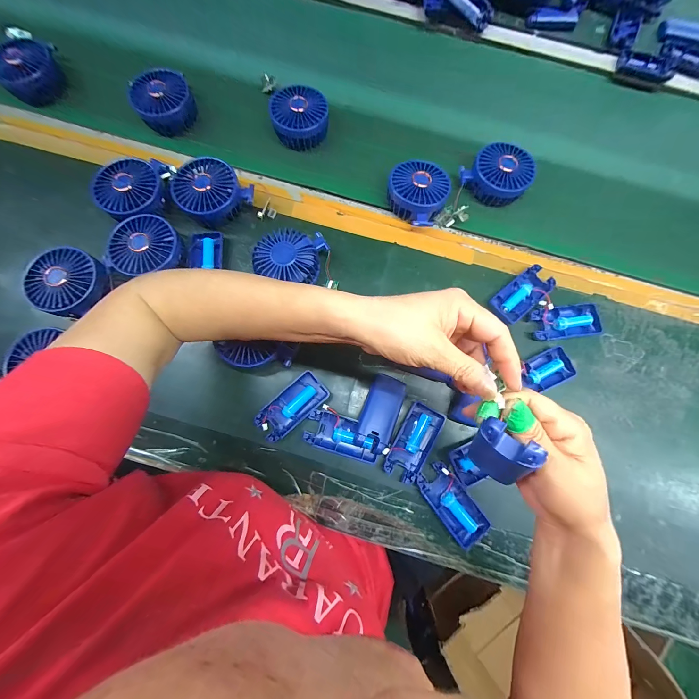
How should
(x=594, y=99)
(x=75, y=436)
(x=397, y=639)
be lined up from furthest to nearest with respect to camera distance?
(x=397, y=639) → (x=594, y=99) → (x=75, y=436)

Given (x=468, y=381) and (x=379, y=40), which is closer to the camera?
(x=468, y=381)

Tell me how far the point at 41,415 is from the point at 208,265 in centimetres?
28.6

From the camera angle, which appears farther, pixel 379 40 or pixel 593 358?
pixel 379 40

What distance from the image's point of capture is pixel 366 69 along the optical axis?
1.677ft

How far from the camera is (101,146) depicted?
0.438 meters

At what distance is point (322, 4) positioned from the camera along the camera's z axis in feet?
1.705

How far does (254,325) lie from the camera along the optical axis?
10.81 inches

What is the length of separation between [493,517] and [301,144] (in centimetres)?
58.1

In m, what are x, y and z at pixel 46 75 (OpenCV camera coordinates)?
(-0.424, -0.383, 0.413)

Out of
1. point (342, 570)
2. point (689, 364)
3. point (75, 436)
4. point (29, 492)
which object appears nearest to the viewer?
point (29, 492)

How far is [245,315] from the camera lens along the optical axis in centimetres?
26.9

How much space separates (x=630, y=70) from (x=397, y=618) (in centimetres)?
123.2

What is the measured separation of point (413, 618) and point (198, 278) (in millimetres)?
905

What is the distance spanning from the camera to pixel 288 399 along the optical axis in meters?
0.376

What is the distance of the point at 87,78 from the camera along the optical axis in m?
0.452

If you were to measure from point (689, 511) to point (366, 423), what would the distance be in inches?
15.95

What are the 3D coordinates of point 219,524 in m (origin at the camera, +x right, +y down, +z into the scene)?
(-0.100, 0.133, 0.225)

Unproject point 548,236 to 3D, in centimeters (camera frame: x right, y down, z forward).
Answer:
(36.7, -20.8, 54.4)

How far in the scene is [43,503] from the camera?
0.145m

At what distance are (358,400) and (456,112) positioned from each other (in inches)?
21.44

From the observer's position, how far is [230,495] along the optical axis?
261 mm

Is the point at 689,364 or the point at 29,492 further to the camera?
the point at 689,364
